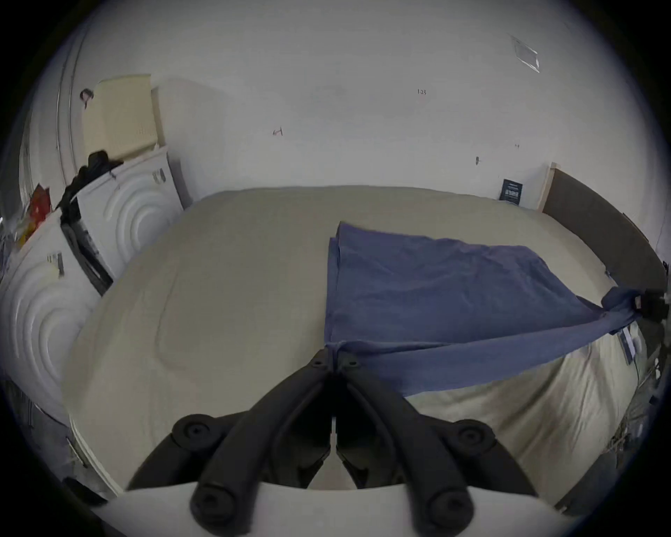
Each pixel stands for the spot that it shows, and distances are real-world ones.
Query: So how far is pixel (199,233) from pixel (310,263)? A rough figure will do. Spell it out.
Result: seventeen inches
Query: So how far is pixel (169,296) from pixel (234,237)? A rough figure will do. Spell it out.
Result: ten inches
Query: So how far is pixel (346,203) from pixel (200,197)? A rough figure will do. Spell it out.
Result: thirty-six inches
